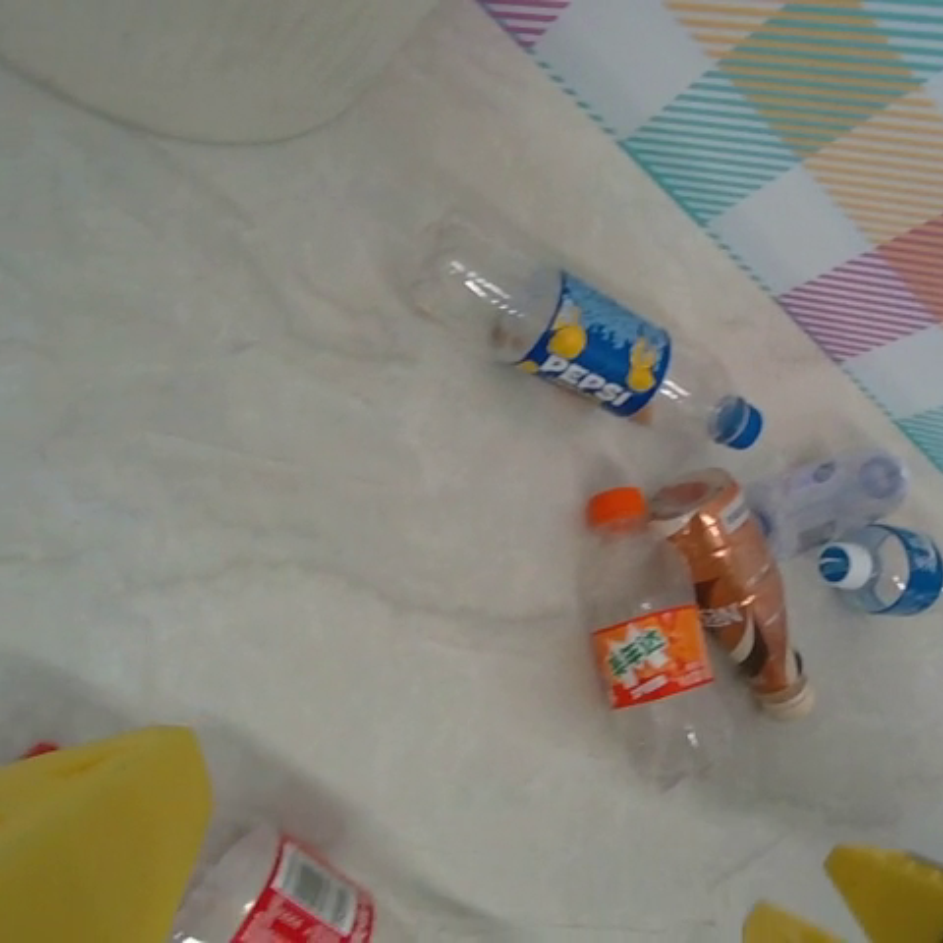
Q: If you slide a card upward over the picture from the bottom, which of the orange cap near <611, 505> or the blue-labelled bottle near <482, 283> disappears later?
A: the blue-labelled bottle
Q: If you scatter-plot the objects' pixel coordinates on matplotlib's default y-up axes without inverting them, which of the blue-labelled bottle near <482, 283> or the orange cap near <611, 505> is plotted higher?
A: the orange cap
